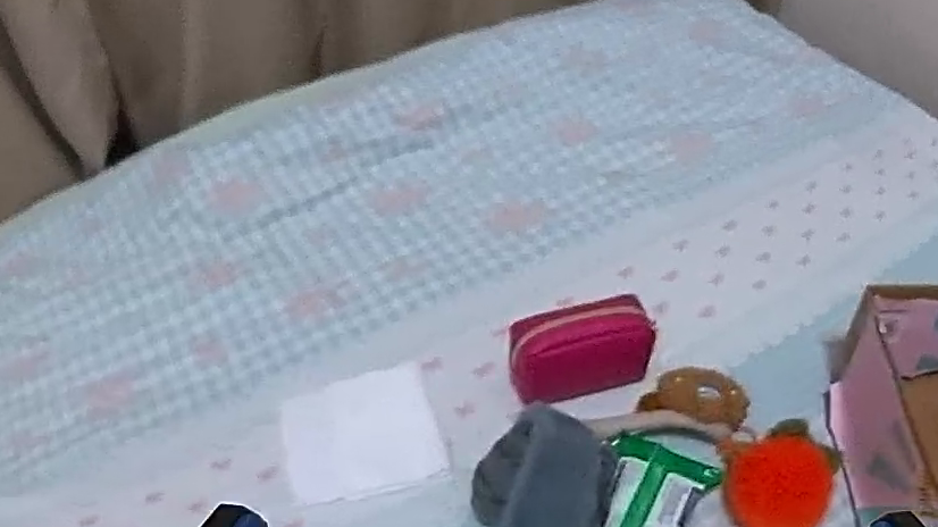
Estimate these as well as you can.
Question: Using the magenta zip pouch as the anchor, say whether the white folded square is right or left of it in the image.
A: right B: left
Answer: B

Question: To get the white folded square over to the orange pom-pom, would it have to go right or left in the image?
A: right B: left
Answer: A

Question: right or left: where does the grey rolled sock have to go to get to the orange pom-pom?
A: left B: right
Answer: B

Question: Toward which side of the image, left or right, must the green wipes packet move to be horizontally centred?
A: left B: right
Answer: A

Question: On the screen, to get to the orange pom-pom, which vertical direction does the magenta zip pouch need to take?
A: up B: down
Answer: B

Question: To land on the magenta zip pouch, should the grey rolled sock move up or down on screen?
A: down B: up
Answer: B

